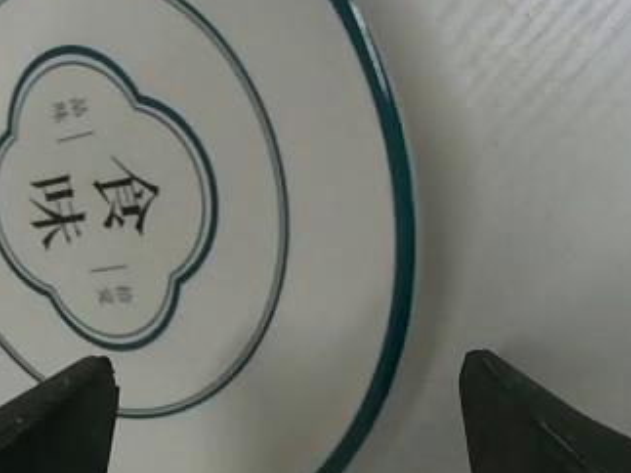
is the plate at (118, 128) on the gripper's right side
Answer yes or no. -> No
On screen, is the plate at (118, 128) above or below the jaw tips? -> Above
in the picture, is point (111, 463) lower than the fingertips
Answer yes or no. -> Yes
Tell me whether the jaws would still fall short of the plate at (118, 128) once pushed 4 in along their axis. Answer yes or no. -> No
